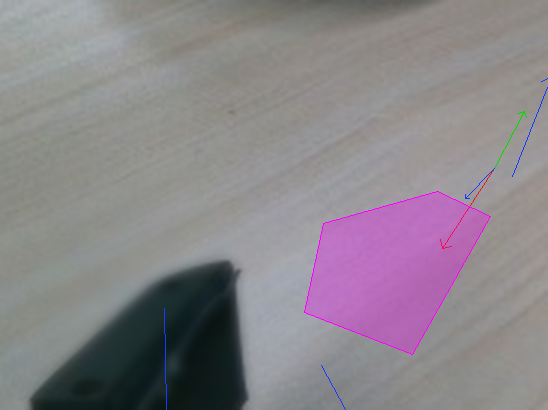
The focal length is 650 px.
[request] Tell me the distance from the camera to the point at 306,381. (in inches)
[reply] 6 inches
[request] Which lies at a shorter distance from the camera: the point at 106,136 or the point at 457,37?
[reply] the point at 106,136
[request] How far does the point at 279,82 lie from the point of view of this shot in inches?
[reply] 7 inches
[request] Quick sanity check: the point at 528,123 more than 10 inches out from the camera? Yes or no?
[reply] no
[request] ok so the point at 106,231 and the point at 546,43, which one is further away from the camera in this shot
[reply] the point at 546,43
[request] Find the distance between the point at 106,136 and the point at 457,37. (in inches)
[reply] 4 inches
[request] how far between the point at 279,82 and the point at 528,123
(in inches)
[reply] 3 inches
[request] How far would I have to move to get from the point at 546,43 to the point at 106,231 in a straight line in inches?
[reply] 6 inches
